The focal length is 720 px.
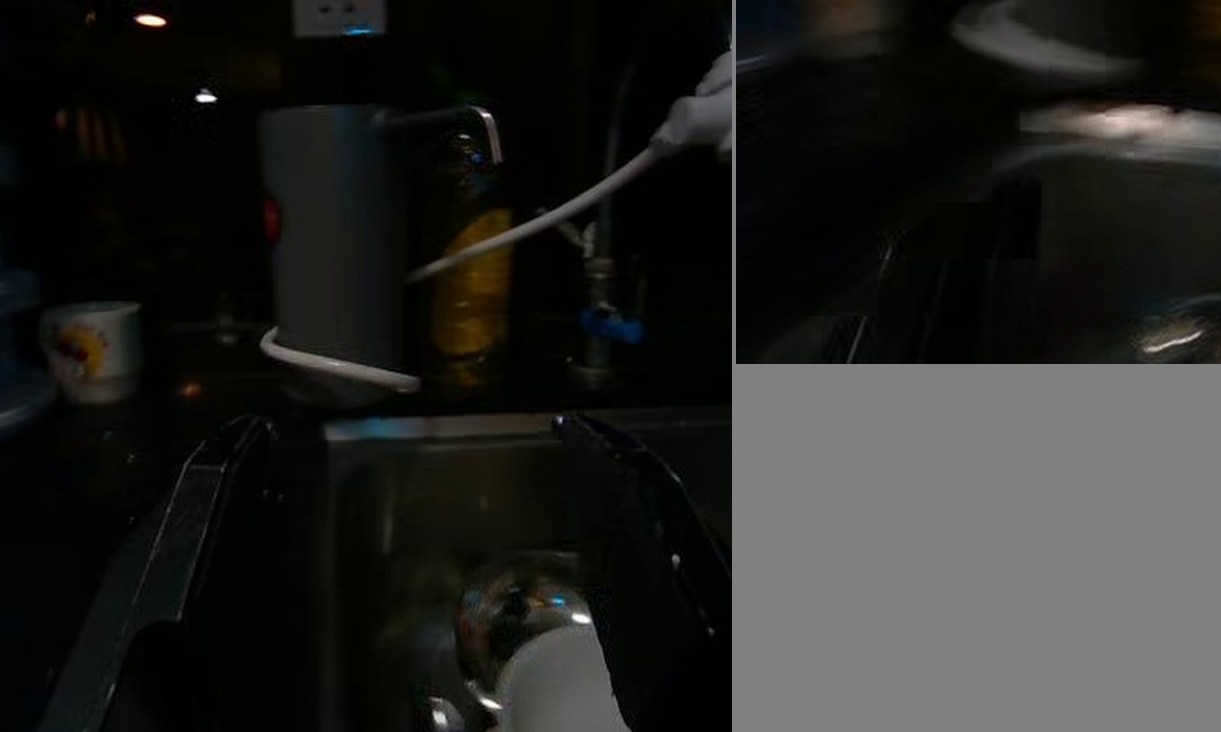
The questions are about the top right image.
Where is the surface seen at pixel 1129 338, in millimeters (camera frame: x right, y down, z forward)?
(102, 105, 493)

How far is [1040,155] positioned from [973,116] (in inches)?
2.09

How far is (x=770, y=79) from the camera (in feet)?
2.06

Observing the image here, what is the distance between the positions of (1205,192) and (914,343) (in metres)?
0.42

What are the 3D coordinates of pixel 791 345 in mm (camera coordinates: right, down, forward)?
(-79, 70, 343)

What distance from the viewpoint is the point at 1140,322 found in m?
0.49

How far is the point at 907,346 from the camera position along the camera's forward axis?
72 millimetres

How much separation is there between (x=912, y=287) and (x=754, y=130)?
0.46m

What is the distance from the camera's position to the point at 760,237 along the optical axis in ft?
1.25

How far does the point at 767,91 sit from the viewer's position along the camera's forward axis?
0.60 meters

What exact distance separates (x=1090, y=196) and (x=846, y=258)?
0.18m

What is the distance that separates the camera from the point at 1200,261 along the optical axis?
0.47m

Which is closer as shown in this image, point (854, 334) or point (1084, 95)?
point (854, 334)

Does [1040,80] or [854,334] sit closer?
[854,334]

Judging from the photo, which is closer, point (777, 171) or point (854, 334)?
point (854, 334)

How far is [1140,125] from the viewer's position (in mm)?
494

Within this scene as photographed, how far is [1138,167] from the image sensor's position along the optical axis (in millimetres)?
482

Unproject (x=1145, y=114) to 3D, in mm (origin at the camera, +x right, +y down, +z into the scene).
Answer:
(117, -48, 497)

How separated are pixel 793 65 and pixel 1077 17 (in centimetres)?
27.7

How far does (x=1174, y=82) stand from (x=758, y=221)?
28.9cm

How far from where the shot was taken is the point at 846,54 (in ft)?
2.16
